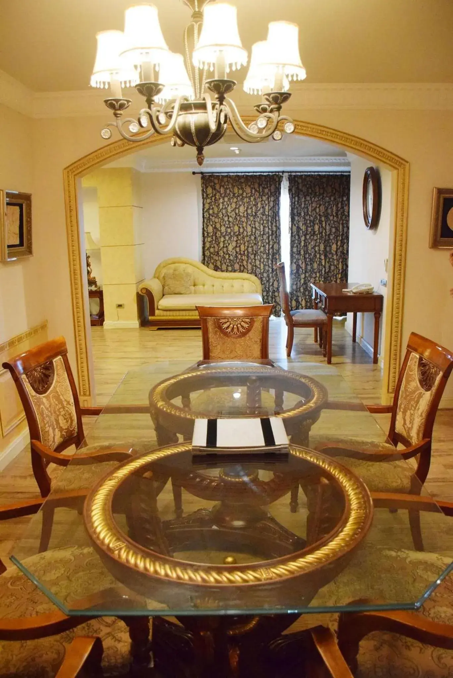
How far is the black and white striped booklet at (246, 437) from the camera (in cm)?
178.2
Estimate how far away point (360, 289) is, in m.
5.492
